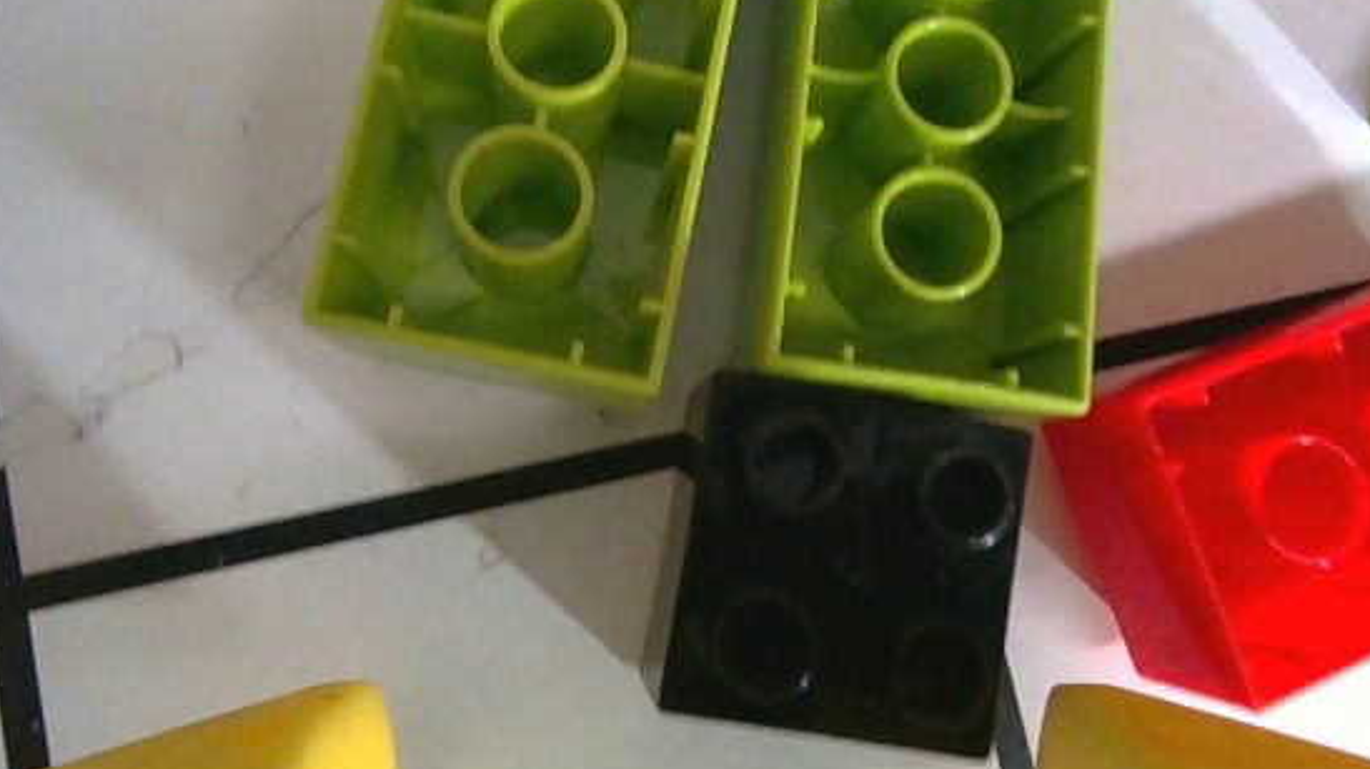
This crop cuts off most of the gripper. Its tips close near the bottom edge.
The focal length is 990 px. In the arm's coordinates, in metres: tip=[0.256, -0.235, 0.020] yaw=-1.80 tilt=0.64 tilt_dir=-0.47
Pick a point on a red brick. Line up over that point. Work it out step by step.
Red brick: at (1306, 492)
Going straight down, the gripper lands at: (713, 732)
Offset right in the image: about 0.058 m
Offset up in the image: about 0.023 m
Image right, in the arm's axes = (cos(yaw), sin(yaw)) = (cos(-1.80), sin(-1.80)) = (-0.227, -0.974)
Image up, in the arm's axes = (-sin(yaw), cos(yaw)) = (0.974, -0.227)
Move = offset right * image right + offset up * image up = 0.058 * (-0.227, -0.974) + 0.023 * (0.974, -0.227) = (0.009, -0.062) m
Goal = tip + move = (0.256, -0.235) + (0.009, -0.062) = (0.265, -0.297) m
Length of the move = sqrt(0.009^2 + (-0.062)^2) = 0.063 m
Lined up before the move (within 0.02 m)? 0.063 >= 0.02, so no
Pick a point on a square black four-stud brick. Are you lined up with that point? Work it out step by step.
Square black four-stud brick: at (840, 554)
Going straight down, the gripper lands at: (713, 732)
Offset right in the image: about 0.010 m
Offset up in the image: about 0.017 m
Image right, in the arm's axes = (cos(yaw), sin(yaw)) = (cos(-1.80), sin(-1.80)) = (-0.227, -0.974)
Image up, in the arm's axes = (-sin(yaw), cos(yaw)) = (0.974, -0.227)
Move = offset right * image right + offset up * image up = 0.010 * (-0.227, -0.974) + 0.017 * (0.974, -0.227) = (0.014, -0.014) m
Goal = tip + move = (0.256, -0.235) + (0.014, -0.014) = (0.270, -0.249) m
Length of the move = sqrt(0.014^2 + (-0.014)^2) = 0.01980 m
Lined up (within 0.02 m)? 0.01980 < 0.02, so yes
